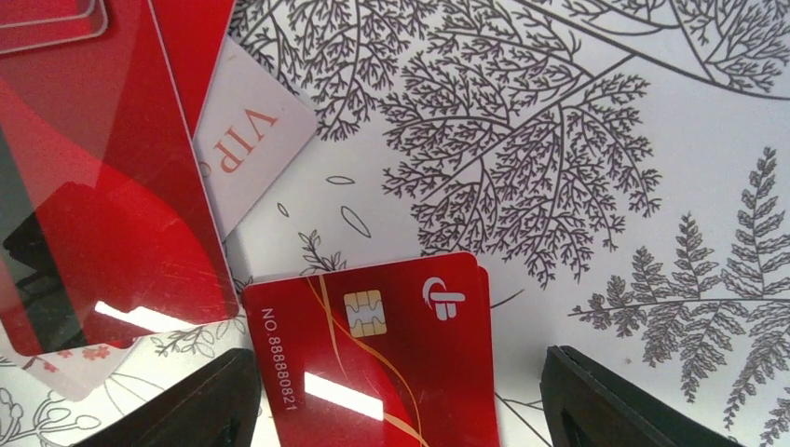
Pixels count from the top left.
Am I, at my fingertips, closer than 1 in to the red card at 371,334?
yes
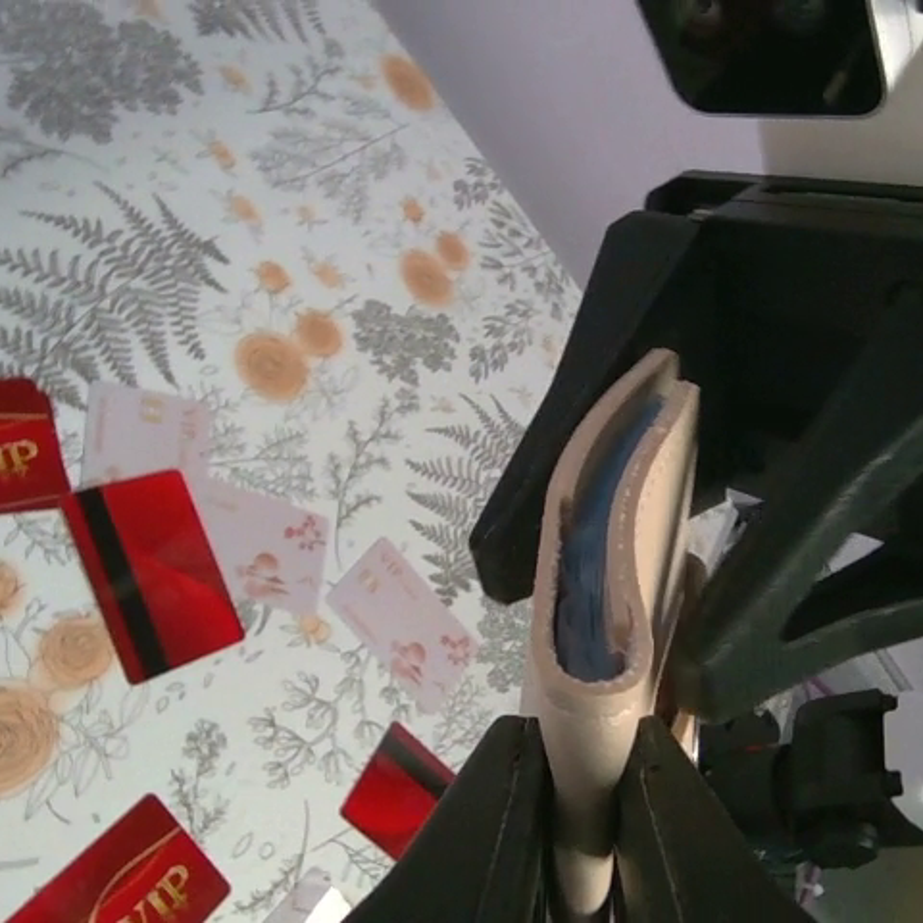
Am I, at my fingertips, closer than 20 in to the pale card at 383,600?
yes
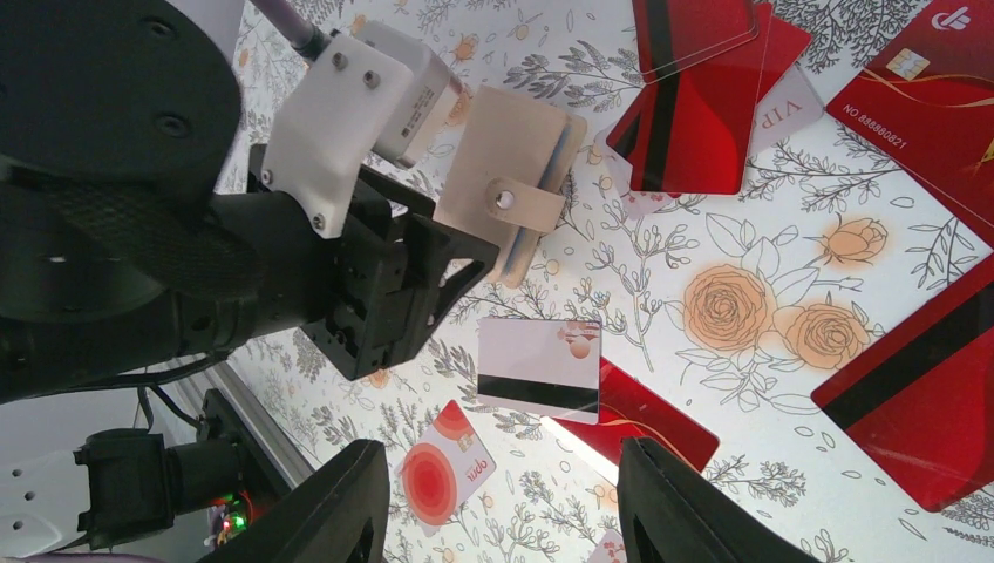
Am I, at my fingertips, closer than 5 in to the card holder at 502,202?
no
